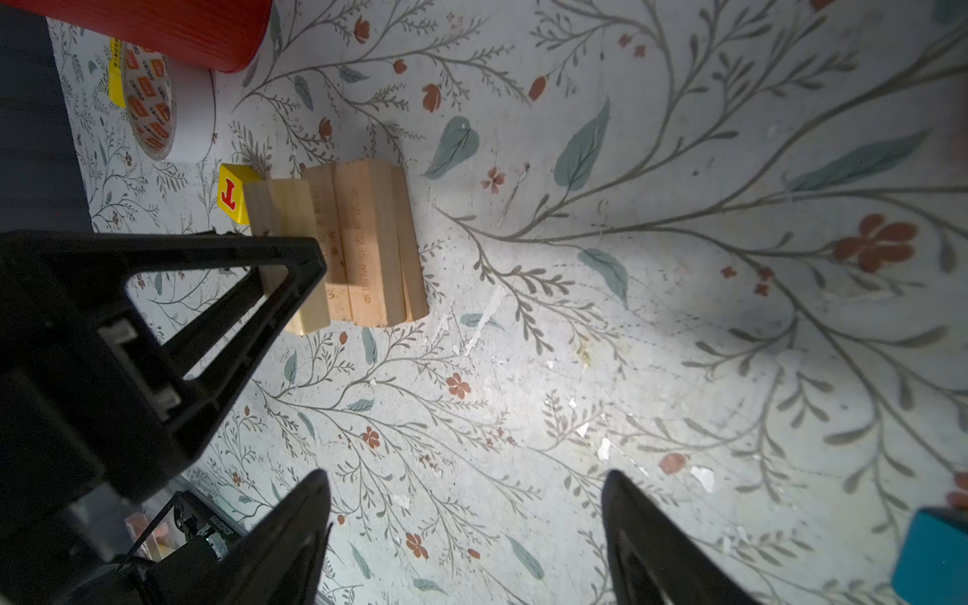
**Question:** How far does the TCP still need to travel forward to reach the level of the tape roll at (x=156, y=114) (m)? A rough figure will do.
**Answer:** Around 0.26 meters.

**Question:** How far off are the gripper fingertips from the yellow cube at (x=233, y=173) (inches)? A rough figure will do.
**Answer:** Around 9 inches.

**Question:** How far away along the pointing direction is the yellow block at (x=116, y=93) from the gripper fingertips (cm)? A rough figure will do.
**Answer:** Around 26 centimeters.

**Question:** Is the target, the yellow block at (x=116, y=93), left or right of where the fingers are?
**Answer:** Left.

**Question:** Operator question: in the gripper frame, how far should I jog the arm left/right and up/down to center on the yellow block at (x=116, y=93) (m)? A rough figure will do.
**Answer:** 0.29 meters to the left; 0.10 meters up.

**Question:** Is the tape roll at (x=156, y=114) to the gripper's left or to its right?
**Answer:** Left.

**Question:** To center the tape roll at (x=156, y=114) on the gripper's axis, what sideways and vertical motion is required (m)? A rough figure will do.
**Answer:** 0.26 meters to the left; 0.09 meters up.

